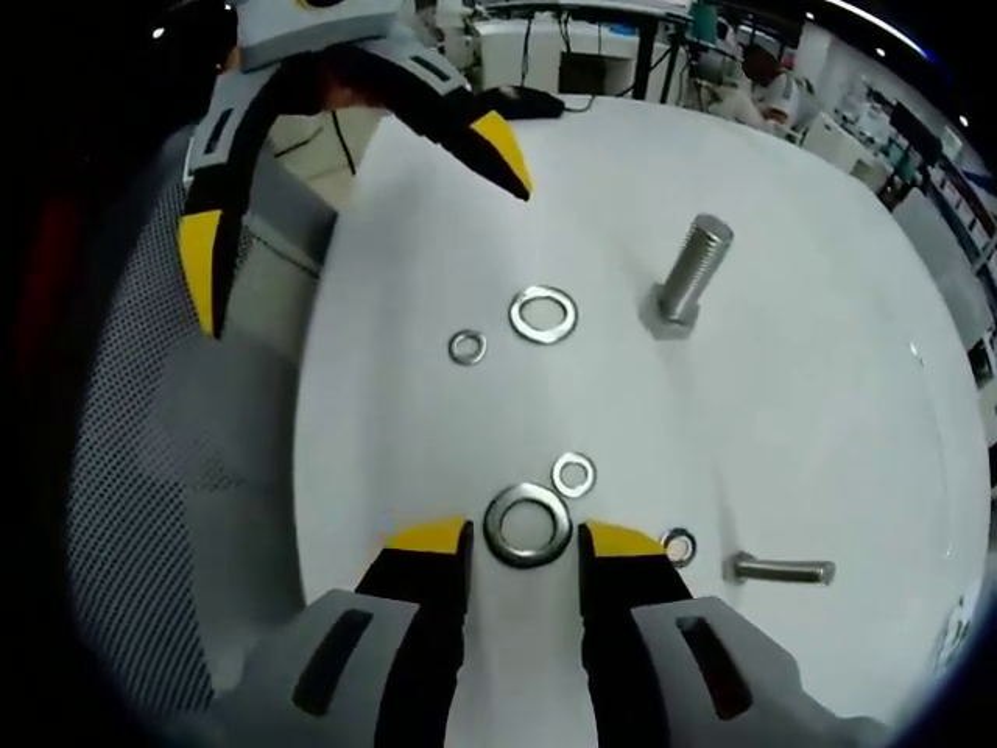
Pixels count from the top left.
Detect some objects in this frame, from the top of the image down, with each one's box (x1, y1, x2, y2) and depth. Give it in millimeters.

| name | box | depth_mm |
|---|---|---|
| metal bolt | [656, 213, 734, 330] | 105 |
| metal washer | [509, 285, 578, 344] | 163 |
| metal washer | [551, 452, 597, 499] | 136 |
| metal washer | [483, 483, 573, 569] | 131 |

